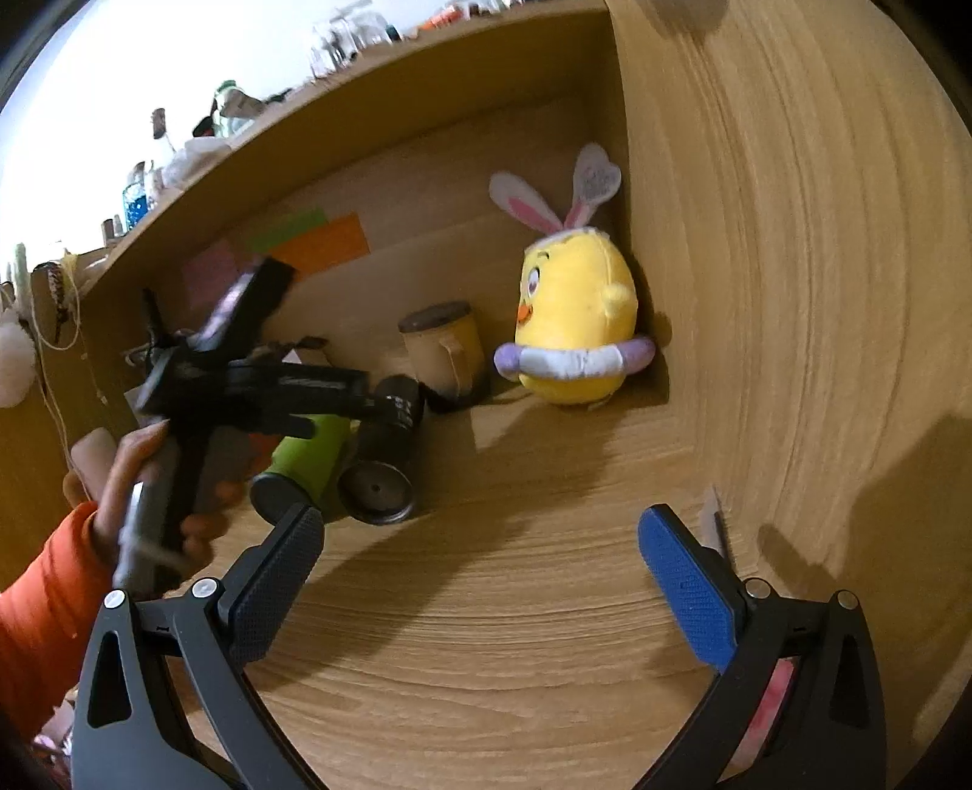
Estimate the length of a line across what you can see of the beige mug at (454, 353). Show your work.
Real size ≈ 8.4 cm
Edge pixels: (413, 368), (480, 345)
Size in pixels = √((480 − 413)² + (368 − 345)²) = 71 px
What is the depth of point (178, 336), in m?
0.396
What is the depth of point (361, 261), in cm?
47.0
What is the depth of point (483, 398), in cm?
46.2
